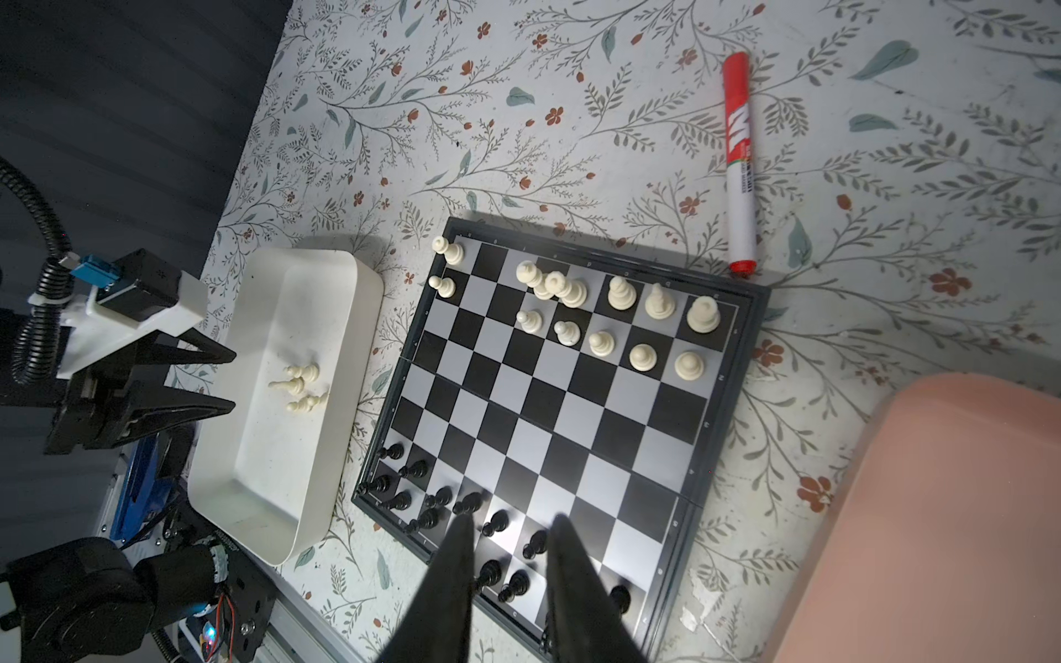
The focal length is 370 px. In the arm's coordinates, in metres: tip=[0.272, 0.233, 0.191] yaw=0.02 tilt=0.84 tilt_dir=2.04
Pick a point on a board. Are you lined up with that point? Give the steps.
Board: pixel (536, 424)
Going straight down, the gripper lands at: (620, 472)
Error right in the picture ≈ -0.055 m
Error up in the picture ≈ 0.028 m
Picture right, in the arm's axes = (cos(yaw), sin(yaw)) = (cos(0.02), sin(0.02)) = (1.000, 0.020)
Picture up, in the arm's axes = (-sin(yaw), cos(yaw)) = (-0.020, 1.000)
Move = error right × picture right + error up × picture up = -0.055 × (1.000, 0.020) + 0.028 × (-0.020, 1.000) = (-0.056, 0.027) m
New position = tip + move = (0.272, 0.233) + (-0.056, 0.027) = (0.216, 0.260) m
Distance to move = √((-0.056)² + 0.027²) = 0.062 m
Lined up (within 0.02 m)? 0.062 ≥ 0.02, so no
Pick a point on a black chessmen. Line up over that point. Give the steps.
Black chessmen: pixel (517, 585)
Going straight down, the gripper lands at: (620, 472)
Error right in the picture ≈ -0.069 m
Error up in the picture ≈ -0.066 m
Picture right, in the arm's axes = (cos(yaw), sin(yaw)) = (cos(0.02), sin(0.02)) = (1.000, 0.020)
Picture up, in the arm's axes = (-sin(yaw), cos(yaw)) = (-0.020, 1.000)
Move = error right × picture right + error up × picture up = -0.069 × (1.000, 0.020) + (-0.066) × (-0.020, 1.000) = (-0.068, -0.067) m
New position = tip + move = (0.272, 0.233) + (-0.068, -0.067) = (0.204, 0.166) m
Distance to move = √((-0.068)² + (-0.067)²) = 0.095 m
Lined up before the move (within 0.02 m)? 0.095 ≥ 0.02, so no
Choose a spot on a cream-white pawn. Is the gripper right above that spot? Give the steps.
Cream-white pawn: pixel (444, 247)
Going straight down, the gripper lands at: (620, 472)
Error right in the picture ≈ -0.119 m
Error up in the picture ≈ 0.157 m
Picture right, in the arm's axes = (cos(yaw), sin(yaw)) = (cos(0.02), sin(0.02)) = (1.000, 0.020)
Picture up, in the arm's axes = (-sin(yaw), cos(yaw)) = (-0.020, 1.000)
Move = error right × picture right + error up × picture up = -0.119 × (1.000, 0.020) + 0.157 × (-0.020, 1.000) = (-0.122, 0.155) m
New position = tip + move = (0.272, 0.233) + (-0.122, 0.155) = (0.150, 0.388) m
Distance to move = √((-0.122)² + 0.155²) = 0.197 m
Lined up (within 0.02 m)? 0.197 ≥ 0.02, so no
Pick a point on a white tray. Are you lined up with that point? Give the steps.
White tray: pixel (270, 454)
Going straight down, the gripper lands at: (620, 472)
Error right in the picture ≈ -0.379 m
Error up in the picture ≈ 0.004 m
Picture right, in the arm's axes = (cos(yaw), sin(yaw)) = (cos(0.02), sin(0.02)) = (1.000, 0.020)
Picture up, in the arm's axes = (-sin(yaw), cos(yaw)) = (-0.020, 1.000)
Move = error right × picture right + error up × picture up = -0.379 × (1.000, 0.020) + 0.004 × (-0.020, 1.000) = (-0.379, -0.004) m
New position = tip + move = (0.272, 0.233) + (-0.379, -0.004) = (-0.107, 0.229) m
Distance to move = √((-0.379)² + (-0.004)²) = 0.379 m
Lined up (within 0.02 m)? 0.379 ≥ 0.02, so no
